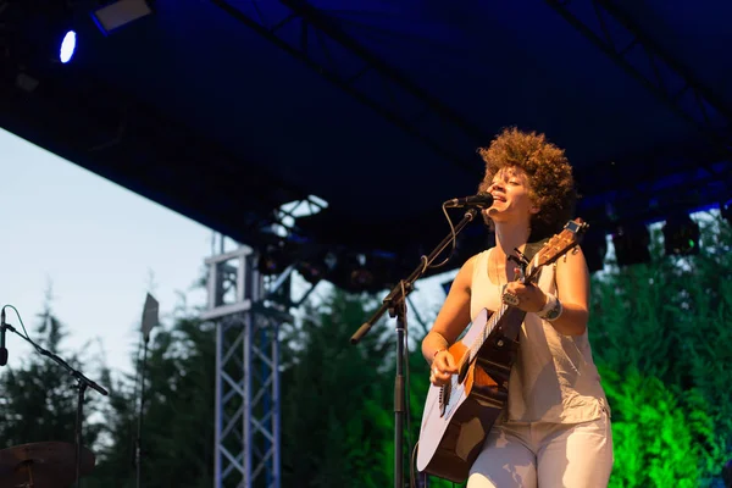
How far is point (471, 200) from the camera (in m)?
2.770
